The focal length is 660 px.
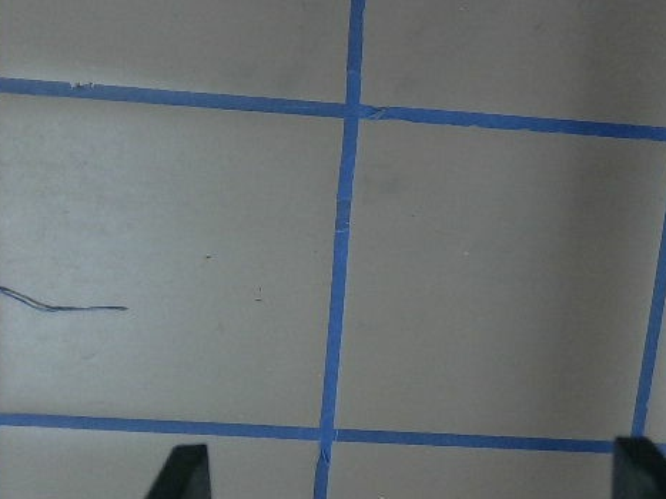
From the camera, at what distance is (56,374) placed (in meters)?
0.49

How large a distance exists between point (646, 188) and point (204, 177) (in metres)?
0.32

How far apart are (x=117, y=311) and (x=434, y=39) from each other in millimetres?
296

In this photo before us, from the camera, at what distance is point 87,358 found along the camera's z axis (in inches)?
19.42

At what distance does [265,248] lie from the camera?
0.48 meters

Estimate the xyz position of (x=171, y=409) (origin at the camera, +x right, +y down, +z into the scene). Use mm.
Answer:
(-119, 119, 503)

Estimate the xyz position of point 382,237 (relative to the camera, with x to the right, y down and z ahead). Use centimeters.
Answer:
(3.6, -0.9, 47.8)

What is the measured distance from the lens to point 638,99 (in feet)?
1.51

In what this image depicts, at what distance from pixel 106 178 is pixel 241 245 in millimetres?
104

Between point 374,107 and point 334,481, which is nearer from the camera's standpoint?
point 374,107

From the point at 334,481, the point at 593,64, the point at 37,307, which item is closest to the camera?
the point at 593,64

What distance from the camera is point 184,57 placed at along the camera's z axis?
0.45 metres

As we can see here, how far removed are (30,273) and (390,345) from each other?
0.861 feet

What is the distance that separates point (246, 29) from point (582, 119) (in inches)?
9.61

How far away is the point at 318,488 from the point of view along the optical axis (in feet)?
1.70

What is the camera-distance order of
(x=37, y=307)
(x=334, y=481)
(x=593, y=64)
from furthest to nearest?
(x=334, y=481) → (x=37, y=307) → (x=593, y=64)

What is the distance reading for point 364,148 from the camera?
46.4cm

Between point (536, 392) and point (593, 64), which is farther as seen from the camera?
point (536, 392)

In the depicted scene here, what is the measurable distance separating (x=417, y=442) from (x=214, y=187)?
0.804 ft

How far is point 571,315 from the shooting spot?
1.617 ft

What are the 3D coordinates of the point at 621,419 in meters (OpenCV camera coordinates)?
(0.222, 0.132, 0.511)

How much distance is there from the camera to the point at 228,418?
0.51m

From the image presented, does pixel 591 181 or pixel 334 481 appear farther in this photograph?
pixel 334 481
